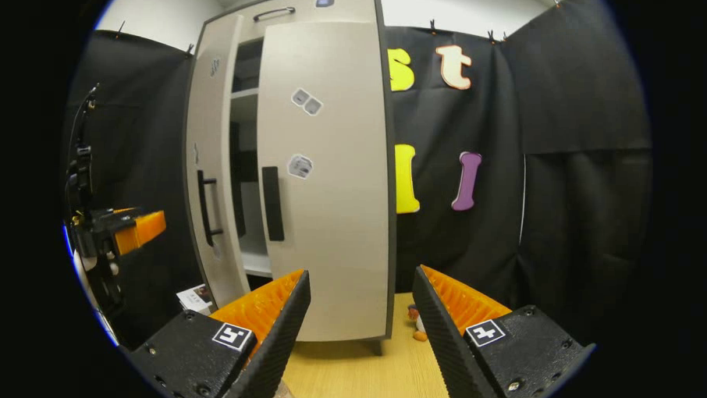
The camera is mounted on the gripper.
I need to know which is nearer the camera, point <439, 167> or the small box at <195, 297>.
The small box at <195, 297>
I need to know which is nearer the camera, point <421, 294> or point <178, 241>.
Point <421, 294>
I need to know which is nearer the camera, point <239, 137> or point <503, 244>.
Point <239, 137>
Point <410, 201> is how far from the camera? (Unit: cm) Write numbers in words.
One hundred centimetres
how far apart point <178, 241> and the small box at <195, 297>
(Unit: cm) Write numbers in words.
Forty-six centimetres
How far off is point <165, 257> from whoever took this picture? (Unit: cm) Write numbers in words.
Eighty-two centimetres
Point <239, 137> from point <503, 244>, distance? (Unit: cm) Write numbers in words.
One hundred thirty-one centimetres
Between point <165, 257> and point <439, 167>, what's the distance? (Unit: cm) Write numbers in words.
One hundred forty centimetres
